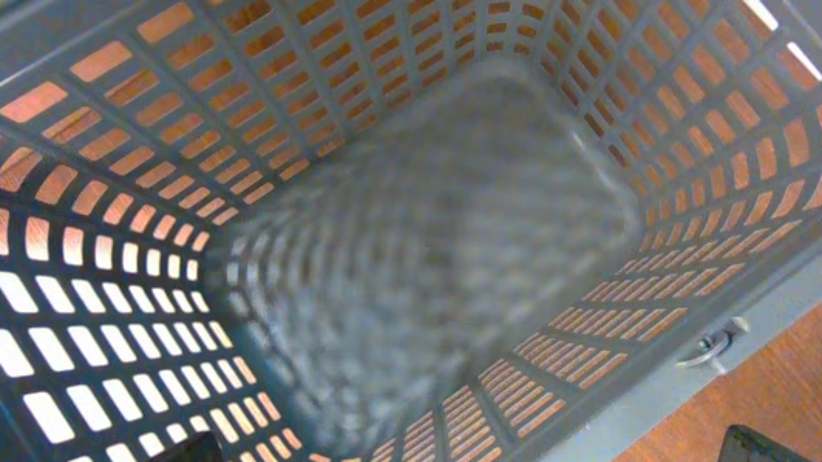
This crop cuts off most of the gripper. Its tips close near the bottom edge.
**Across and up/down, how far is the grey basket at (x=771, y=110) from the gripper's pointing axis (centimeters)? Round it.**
right by 17, up by 3

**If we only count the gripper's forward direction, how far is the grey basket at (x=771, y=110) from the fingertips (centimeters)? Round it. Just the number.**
23

